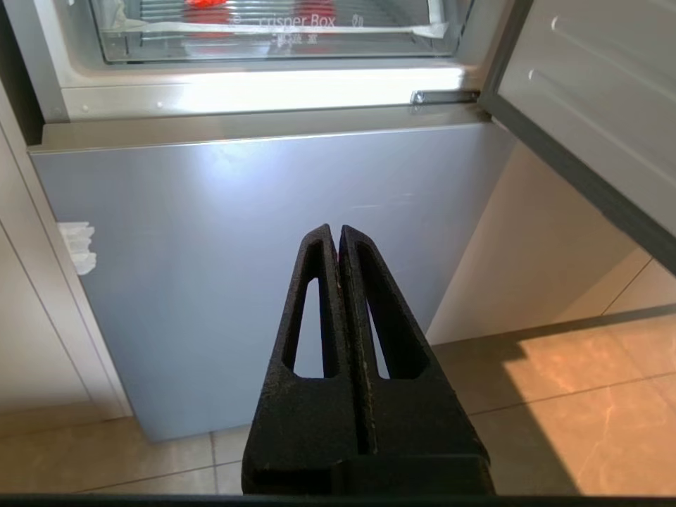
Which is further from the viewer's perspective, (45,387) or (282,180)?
(45,387)

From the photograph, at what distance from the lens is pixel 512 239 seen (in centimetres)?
93.7

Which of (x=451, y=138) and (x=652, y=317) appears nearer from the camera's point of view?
(x=451, y=138)

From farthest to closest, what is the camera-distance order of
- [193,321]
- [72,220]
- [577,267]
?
[577,267], [193,321], [72,220]

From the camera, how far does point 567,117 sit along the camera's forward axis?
0.490 metres

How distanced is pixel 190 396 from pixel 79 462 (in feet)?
1.123

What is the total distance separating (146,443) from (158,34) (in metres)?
0.882

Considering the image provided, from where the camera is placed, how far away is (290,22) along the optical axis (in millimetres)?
560

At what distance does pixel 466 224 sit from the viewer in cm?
75.2

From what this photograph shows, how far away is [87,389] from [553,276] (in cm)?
105.9

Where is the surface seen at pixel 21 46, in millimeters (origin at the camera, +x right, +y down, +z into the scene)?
(-322, -211, 436)

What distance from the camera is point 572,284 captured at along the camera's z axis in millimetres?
1146

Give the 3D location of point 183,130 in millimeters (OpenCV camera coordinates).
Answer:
(-181, -143, 518)

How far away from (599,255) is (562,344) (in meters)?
0.375

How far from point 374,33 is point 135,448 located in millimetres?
977

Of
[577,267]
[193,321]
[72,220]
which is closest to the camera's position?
[72,220]

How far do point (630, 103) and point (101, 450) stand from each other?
1133 millimetres

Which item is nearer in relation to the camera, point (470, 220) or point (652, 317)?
point (470, 220)

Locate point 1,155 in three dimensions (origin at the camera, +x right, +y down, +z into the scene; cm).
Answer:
(-41.5, -12.0, 52.6)

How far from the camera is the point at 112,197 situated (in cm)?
52.1

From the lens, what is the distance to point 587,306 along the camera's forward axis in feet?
4.141

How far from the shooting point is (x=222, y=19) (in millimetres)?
543

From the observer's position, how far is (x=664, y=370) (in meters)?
1.342
